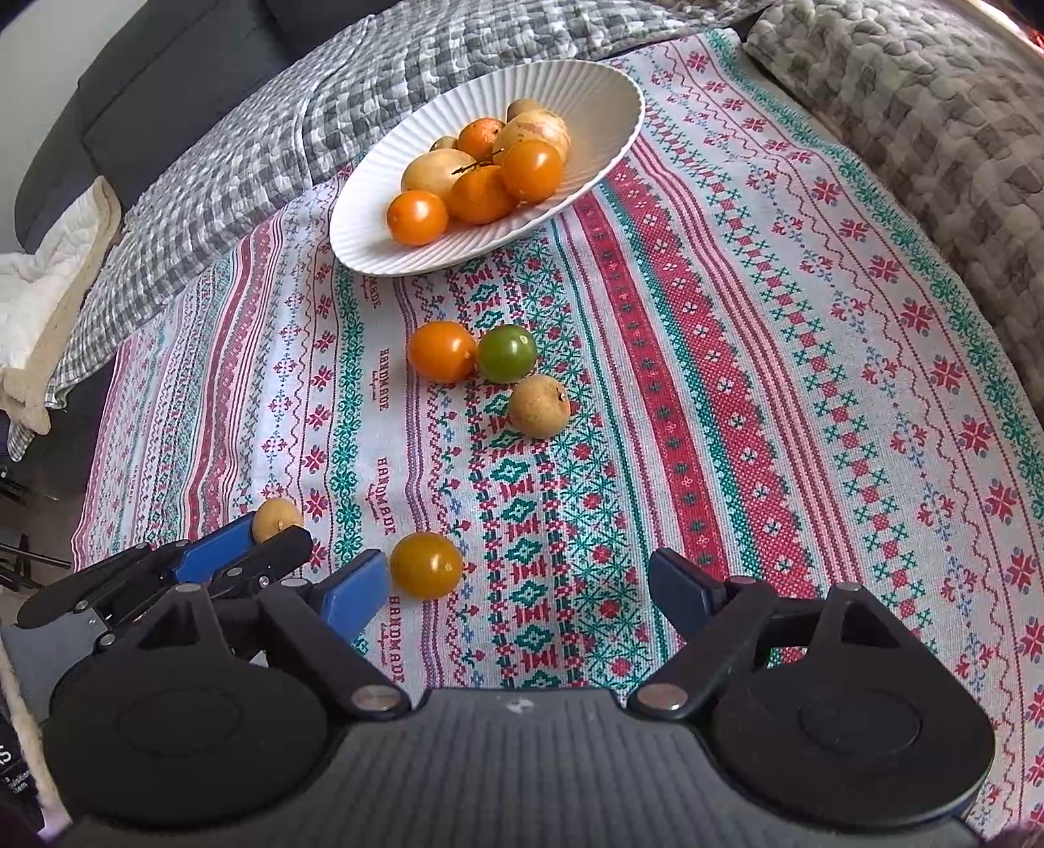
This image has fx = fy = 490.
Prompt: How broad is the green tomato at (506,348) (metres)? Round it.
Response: Maybe 0.03 metres.

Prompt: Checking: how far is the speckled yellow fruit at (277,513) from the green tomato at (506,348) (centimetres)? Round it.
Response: Approximately 13 centimetres.

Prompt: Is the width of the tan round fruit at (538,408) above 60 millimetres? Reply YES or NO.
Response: NO

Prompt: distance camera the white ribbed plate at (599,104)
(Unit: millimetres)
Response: 239 millimetres, roughly.

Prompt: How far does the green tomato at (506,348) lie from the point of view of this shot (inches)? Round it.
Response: Somewhere near 8 inches.

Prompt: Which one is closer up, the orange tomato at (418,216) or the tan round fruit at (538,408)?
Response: The tan round fruit sits closer.

